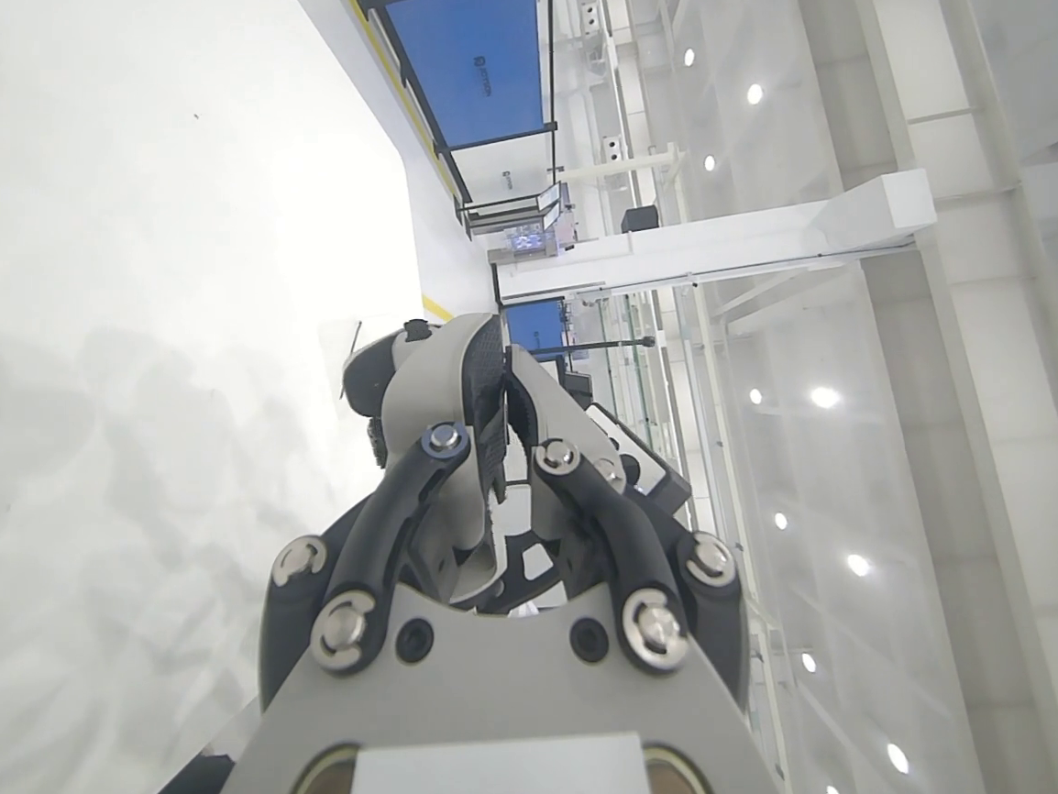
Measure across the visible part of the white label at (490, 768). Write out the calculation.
Physical size ≈ 3.4 cm
Endpoints: (356, 768), (644, 768)
Size in pixels = 644 − 356 = 288 px
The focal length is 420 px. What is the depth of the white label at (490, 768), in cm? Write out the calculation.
Depth = focal length × physical size / size in pixels = 420 × 3.4 / 288 = 5.0 cm
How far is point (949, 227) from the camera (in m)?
2.239
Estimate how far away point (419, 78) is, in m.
2.377
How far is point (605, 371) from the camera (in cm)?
485.4
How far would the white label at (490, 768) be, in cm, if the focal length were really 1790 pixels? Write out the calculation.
Depth = focal length × physical size / size in pixels = 1790 × 3.4 / 288 = 21.1 cm
